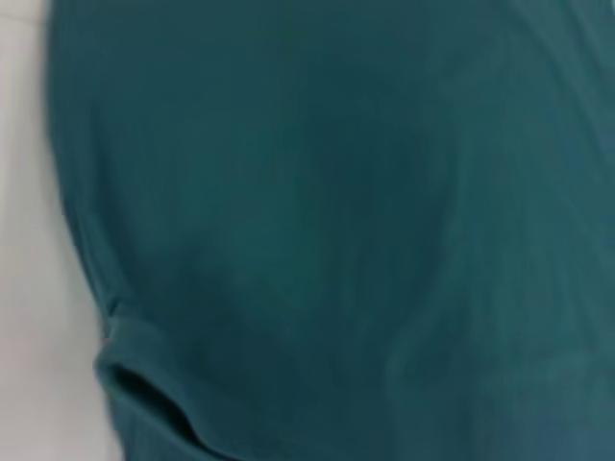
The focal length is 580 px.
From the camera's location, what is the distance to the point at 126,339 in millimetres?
257

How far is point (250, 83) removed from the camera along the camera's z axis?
34.5cm

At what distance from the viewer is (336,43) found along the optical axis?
1.278 feet

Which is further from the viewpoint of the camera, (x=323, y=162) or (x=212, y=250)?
(x=323, y=162)

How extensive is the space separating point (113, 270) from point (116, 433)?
0.230ft

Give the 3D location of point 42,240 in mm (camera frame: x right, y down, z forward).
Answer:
(-115, 3, 262)

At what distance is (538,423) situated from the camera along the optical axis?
35.8cm

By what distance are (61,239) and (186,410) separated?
0.095 m

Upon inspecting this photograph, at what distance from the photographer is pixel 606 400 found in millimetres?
393

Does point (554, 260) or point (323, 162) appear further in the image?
point (554, 260)

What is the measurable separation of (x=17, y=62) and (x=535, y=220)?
341 millimetres

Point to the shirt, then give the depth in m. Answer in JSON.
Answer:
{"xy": [335, 193], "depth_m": 0.346}

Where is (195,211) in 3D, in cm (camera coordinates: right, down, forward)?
(-5.4, -1.2, 29.9)

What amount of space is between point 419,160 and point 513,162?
3.52 inches

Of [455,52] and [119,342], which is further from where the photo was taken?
[455,52]

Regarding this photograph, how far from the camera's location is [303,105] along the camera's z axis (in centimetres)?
35.8

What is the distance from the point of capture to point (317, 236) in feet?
1.081

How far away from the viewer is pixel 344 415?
0.297m
